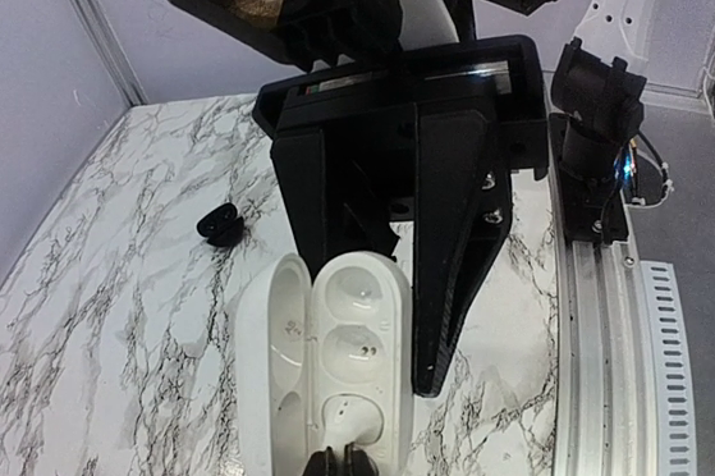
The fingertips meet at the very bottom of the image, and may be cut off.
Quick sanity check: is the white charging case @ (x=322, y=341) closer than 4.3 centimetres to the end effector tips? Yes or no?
yes
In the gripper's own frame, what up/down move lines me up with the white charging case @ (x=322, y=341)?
up by 2.1 centimetres
